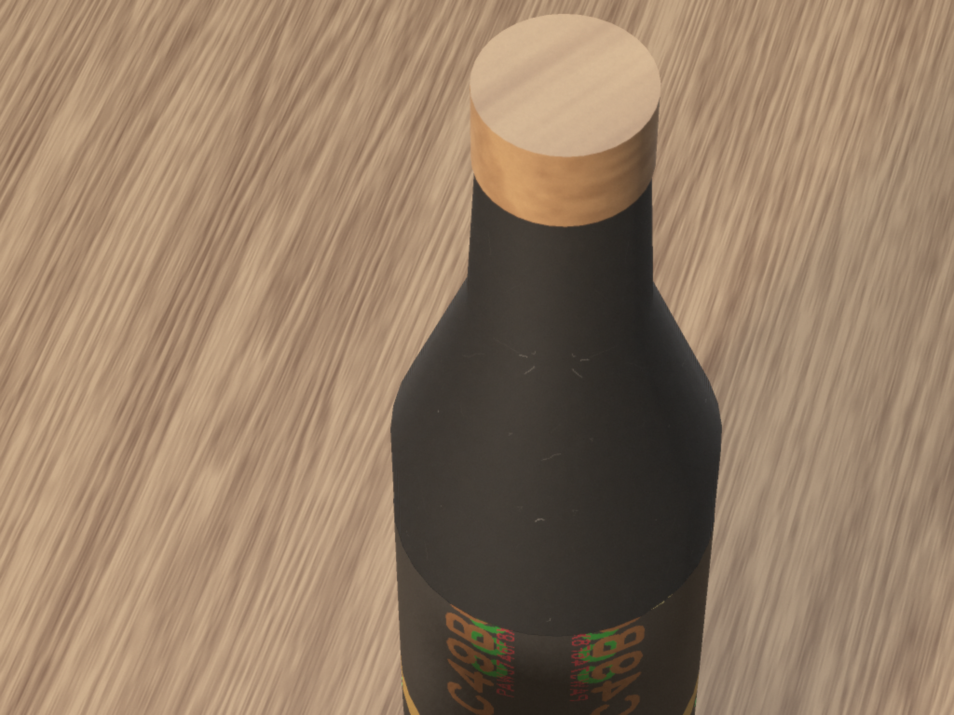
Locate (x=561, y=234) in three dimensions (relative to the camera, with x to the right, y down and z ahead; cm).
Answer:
(1.3, -2.0, 49.6)

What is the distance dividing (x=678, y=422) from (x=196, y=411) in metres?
0.218

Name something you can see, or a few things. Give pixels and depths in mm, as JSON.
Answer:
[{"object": "bottle", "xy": [556, 411], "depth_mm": 527}]

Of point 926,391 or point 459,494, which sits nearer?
point 459,494

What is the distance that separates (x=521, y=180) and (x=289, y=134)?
307 mm

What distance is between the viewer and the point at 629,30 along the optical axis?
31.82 inches

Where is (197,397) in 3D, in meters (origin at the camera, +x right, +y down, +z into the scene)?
(-0.066, 0.009, 0.739)

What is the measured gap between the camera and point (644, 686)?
589 millimetres

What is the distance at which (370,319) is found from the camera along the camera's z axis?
75.2 cm

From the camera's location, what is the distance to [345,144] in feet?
2.577

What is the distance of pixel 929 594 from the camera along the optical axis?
705mm

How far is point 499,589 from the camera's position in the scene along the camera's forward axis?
21.84 inches

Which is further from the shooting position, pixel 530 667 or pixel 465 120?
pixel 465 120

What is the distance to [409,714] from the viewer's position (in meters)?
0.626

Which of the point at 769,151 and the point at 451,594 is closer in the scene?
the point at 451,594

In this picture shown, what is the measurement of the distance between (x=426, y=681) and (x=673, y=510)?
0.077m

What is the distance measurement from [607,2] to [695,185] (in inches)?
2.59

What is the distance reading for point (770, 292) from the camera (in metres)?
0.756
